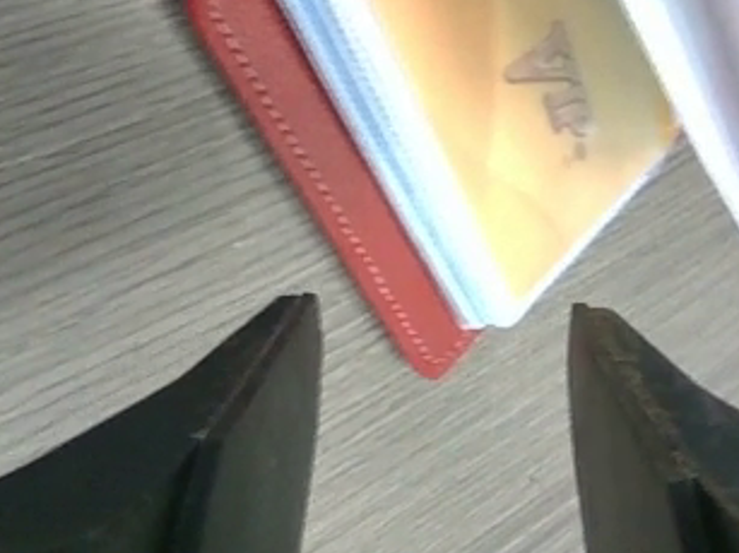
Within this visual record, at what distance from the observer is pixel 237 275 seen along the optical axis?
0.600 feet

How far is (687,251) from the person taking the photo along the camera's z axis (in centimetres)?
27.0

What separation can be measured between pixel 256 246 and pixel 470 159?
1.57 inches

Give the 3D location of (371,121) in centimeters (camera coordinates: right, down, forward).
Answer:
(0.1, -2.5, 16.8)

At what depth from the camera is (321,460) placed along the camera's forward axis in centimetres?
21.9

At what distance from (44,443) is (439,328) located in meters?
0.077

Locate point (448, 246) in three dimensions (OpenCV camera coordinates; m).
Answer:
(0.015, -0.006, 0.189)

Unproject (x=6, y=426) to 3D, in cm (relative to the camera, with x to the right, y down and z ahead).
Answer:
(-5.6, 2.3, 16.9)

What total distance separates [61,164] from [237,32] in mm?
32

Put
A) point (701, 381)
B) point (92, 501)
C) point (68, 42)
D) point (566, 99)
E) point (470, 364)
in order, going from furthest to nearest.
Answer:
point (701, 381), point (470, 364), point (566, 99), point (68, 42), point (92, 501)

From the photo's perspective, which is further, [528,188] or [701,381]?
[701,381]

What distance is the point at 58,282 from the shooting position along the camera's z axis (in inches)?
6.41

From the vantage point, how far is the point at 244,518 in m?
0.101

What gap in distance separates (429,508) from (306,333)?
119 mm

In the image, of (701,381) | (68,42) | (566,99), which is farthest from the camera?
(701,381)

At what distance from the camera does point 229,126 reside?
0.168 m

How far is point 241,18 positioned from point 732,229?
0.175 metres

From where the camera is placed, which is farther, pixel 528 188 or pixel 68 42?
pixel 528 188

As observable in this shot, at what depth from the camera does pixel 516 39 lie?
0.172 meters

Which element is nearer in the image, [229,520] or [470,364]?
[229,520]

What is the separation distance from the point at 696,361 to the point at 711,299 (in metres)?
0.022

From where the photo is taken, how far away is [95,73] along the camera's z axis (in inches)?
5.91

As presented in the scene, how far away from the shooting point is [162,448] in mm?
92
